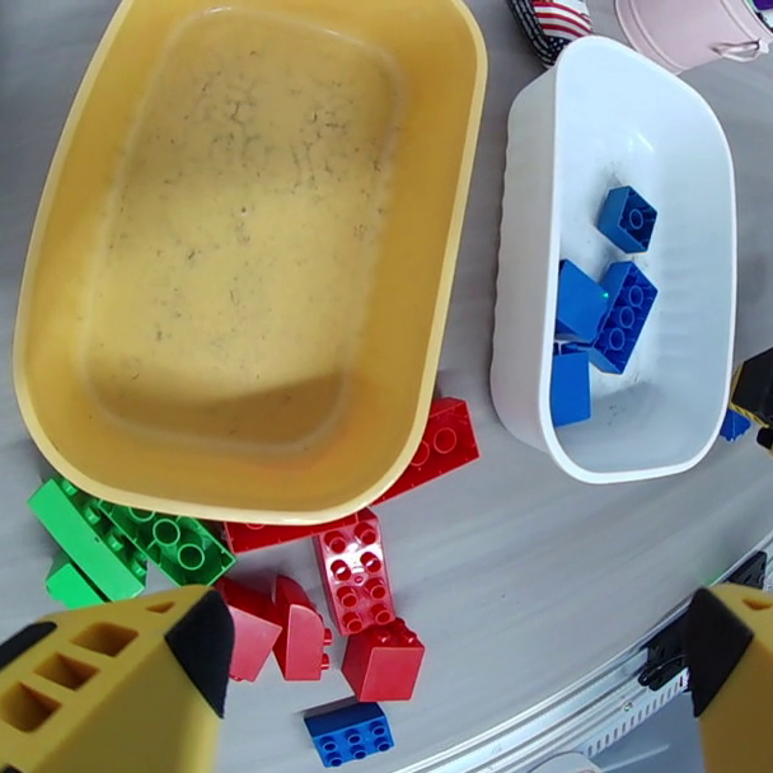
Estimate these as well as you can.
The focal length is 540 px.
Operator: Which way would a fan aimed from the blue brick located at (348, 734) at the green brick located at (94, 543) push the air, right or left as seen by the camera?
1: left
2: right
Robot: 1
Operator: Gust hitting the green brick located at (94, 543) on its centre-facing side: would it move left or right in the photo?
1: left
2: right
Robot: 1
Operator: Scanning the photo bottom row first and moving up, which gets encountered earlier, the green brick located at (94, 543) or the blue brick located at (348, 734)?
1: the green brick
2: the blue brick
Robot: 2
